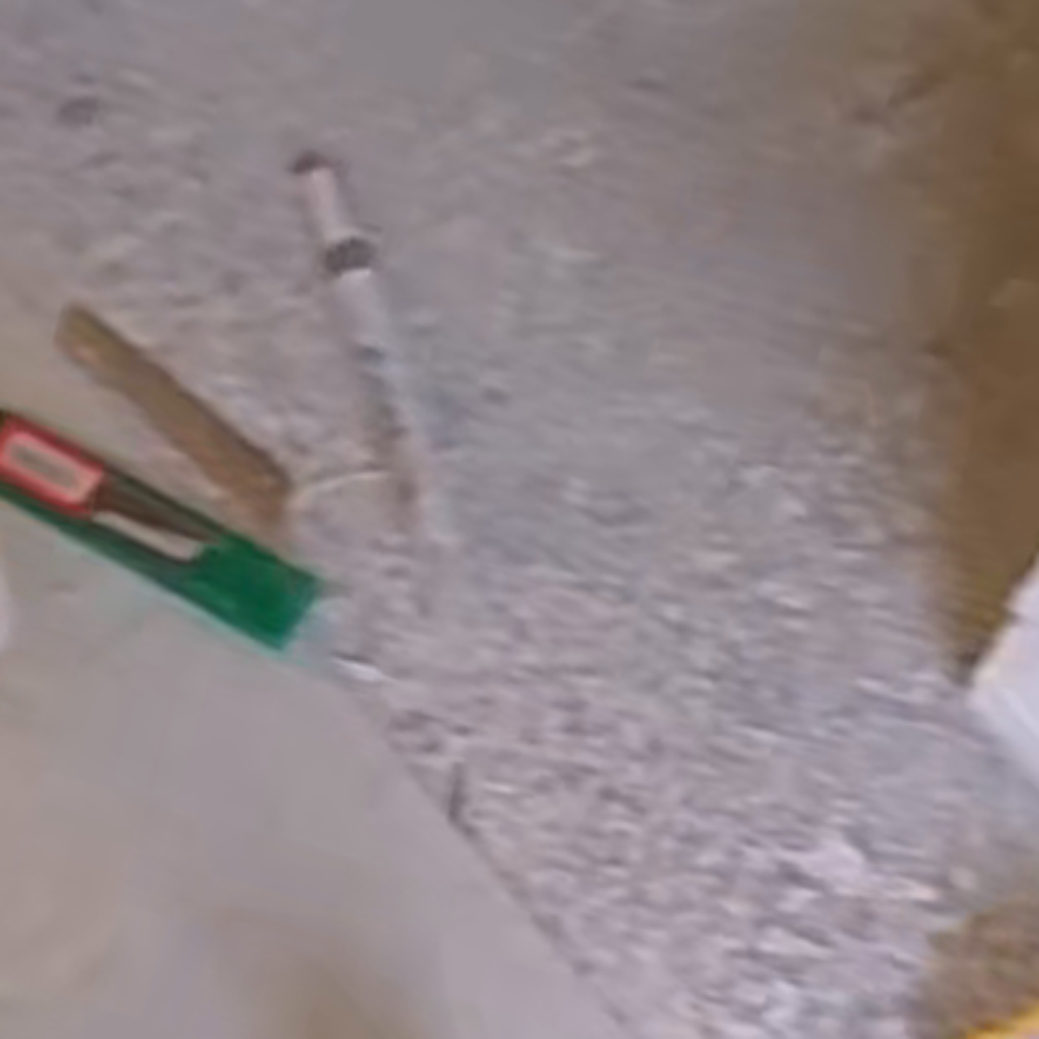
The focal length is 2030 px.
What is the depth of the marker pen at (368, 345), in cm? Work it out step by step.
Opposite edges: (315, 150), (434, 546)
Real size across the view ~ 13.1 cm
Size in the image = sqrt((434 - 315)**2 + (546 - 150)**2) = 413 px
Depth = focal length * real size / size in the image = 2030 * 13.1 / 413 = 64.4 cm
